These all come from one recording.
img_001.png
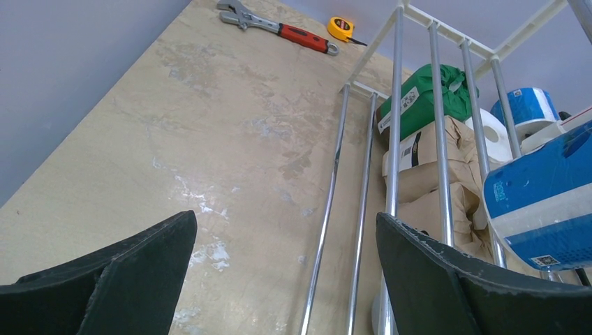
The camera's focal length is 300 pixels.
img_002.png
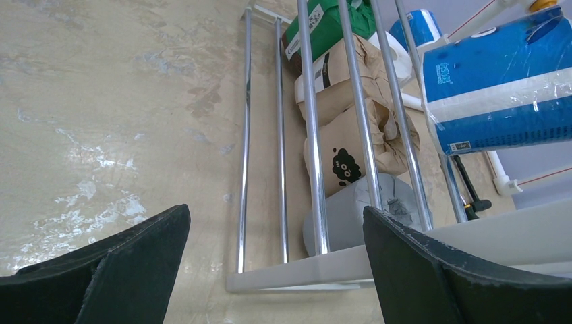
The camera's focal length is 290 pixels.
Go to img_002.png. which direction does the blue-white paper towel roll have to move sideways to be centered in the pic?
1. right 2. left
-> 2
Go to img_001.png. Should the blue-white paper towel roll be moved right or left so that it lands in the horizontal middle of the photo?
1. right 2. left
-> 2
